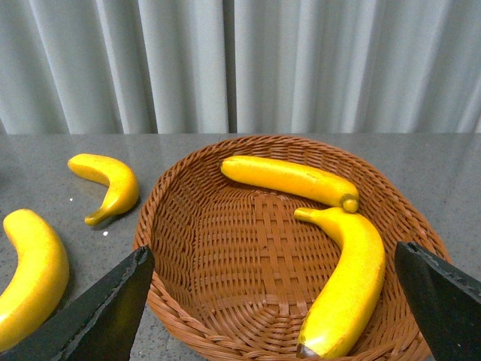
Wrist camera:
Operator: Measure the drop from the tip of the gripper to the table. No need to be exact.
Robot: 158mm
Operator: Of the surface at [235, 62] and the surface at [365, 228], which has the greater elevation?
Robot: the surface at [235, 62]
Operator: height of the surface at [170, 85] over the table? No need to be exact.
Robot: 98mm
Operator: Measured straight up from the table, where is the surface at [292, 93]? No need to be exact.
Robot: 80mm
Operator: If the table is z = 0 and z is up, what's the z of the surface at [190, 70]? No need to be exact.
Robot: 125mm
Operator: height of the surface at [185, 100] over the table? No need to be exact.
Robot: 62mm
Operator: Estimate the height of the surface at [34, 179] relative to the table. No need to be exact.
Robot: 0mm
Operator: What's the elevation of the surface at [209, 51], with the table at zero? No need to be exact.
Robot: 163mm
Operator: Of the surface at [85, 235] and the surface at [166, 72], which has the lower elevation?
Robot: the surface at [85, 235]
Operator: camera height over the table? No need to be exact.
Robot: 228mm
